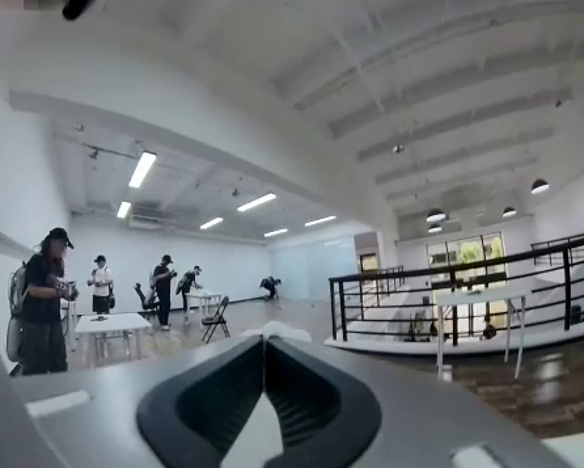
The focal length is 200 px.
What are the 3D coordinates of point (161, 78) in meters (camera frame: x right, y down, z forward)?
(-0.934, -1.193, 1.075)

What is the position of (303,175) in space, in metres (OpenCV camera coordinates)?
(0.142, -0.715, 2.367)

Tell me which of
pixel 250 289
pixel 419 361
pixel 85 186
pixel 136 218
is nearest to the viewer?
pixel 419 361

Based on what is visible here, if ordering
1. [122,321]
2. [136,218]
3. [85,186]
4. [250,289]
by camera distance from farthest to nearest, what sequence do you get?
[250,289] → [136,218] → [85,186] → [122,321]

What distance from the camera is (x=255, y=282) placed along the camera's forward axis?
6621mm

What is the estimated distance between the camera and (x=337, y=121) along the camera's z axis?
312.3 centimetres

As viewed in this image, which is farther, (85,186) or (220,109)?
(85,186)

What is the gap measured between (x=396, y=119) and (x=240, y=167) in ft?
10.199

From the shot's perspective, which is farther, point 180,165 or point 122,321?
point 180,165

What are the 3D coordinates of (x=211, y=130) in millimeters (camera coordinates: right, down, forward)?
(-626, -839, 1406)

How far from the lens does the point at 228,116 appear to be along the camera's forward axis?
5.144ft

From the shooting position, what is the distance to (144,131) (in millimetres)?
1067

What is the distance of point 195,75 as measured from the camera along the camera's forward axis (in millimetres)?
1315

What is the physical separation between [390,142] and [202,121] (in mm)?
3830

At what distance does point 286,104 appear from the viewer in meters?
2.327

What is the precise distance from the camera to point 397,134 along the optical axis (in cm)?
358.8

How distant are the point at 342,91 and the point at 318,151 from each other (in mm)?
889

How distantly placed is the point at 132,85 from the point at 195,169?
8.727 feet

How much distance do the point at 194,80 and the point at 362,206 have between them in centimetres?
355.9

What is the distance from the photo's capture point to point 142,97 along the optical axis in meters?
0.963

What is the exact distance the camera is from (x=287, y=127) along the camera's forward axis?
2.271 meters

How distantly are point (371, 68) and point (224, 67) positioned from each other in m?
1.607
